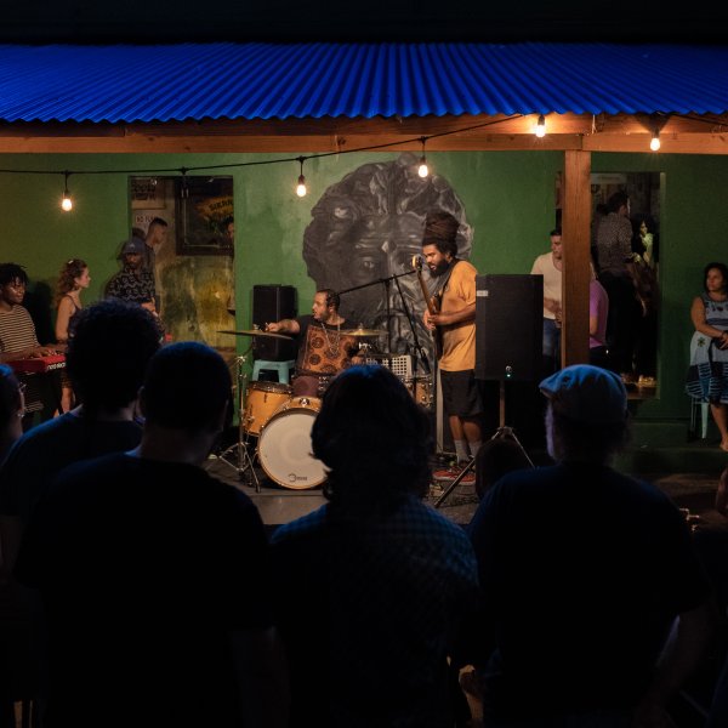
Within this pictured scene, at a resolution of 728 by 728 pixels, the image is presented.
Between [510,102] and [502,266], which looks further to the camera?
[502,266]

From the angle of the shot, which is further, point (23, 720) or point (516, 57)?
point (516, 57)

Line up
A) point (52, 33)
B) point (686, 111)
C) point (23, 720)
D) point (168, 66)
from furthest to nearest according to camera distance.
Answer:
point (52, 33), point (168, 66), point (686, 111), point (23, 720)

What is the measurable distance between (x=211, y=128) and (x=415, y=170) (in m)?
4.14

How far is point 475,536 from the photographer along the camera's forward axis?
2.68m

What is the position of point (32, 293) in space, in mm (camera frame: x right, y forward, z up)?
(-3709, 10586, 793)

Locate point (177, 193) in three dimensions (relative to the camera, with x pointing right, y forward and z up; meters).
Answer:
(-2.30, 11.69, 2.10)

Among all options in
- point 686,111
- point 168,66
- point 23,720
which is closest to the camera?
point 23,720

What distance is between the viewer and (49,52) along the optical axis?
8883 millimetres

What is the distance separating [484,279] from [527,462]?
14.4ft

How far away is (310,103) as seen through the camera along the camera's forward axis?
6242 mm

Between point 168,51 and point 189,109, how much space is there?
288cm

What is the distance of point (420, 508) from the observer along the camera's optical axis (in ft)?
7.41

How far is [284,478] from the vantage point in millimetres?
8594

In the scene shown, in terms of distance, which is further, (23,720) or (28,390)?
(28,390)

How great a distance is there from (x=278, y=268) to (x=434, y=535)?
27.6 ft

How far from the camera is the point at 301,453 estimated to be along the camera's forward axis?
8516 millimetres

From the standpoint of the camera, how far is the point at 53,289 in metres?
10.6

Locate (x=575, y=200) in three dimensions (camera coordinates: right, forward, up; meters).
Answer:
(1.46, 6.53, 1.12)

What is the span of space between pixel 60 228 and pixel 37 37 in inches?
83.2

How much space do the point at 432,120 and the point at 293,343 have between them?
406 cm

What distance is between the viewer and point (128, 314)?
281 cm

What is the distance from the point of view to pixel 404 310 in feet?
34.0
